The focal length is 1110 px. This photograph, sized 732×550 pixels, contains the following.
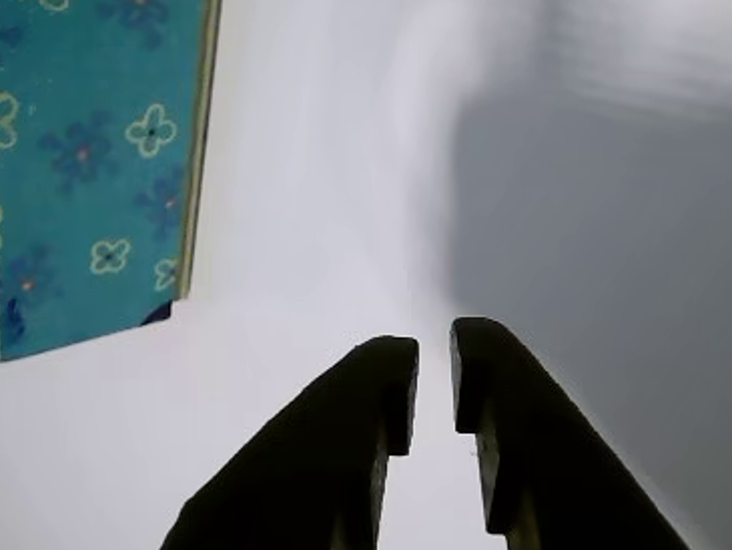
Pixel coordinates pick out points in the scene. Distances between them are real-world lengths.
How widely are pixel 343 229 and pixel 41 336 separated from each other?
7.2cm

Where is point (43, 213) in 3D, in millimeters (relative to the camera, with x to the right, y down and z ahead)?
(-66, -12, 216)

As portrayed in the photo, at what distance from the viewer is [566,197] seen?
0.170 metres

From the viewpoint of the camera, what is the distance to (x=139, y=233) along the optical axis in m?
0.244

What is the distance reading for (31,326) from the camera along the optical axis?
0.227 metres

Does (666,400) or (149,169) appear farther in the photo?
(149,169)

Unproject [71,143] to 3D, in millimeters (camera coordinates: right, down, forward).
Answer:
(-60, -26, 214)

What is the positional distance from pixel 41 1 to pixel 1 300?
0.205 ft

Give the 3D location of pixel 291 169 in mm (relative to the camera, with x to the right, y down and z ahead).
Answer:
(-15, -21, 223)

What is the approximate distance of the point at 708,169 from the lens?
0.148 metres

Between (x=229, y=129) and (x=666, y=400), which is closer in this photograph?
(x=666, y=400)

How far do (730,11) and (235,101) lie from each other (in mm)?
122

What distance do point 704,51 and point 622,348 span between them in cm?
4.9

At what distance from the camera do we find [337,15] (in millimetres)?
202

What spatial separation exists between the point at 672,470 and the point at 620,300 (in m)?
0.028

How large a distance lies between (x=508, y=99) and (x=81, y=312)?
114mm

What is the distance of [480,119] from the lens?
0.180 meters

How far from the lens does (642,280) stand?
16.2cm

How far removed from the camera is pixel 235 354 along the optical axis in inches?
10.00

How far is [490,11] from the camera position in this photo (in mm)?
173

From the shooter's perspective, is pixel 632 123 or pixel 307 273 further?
pixel 307 273
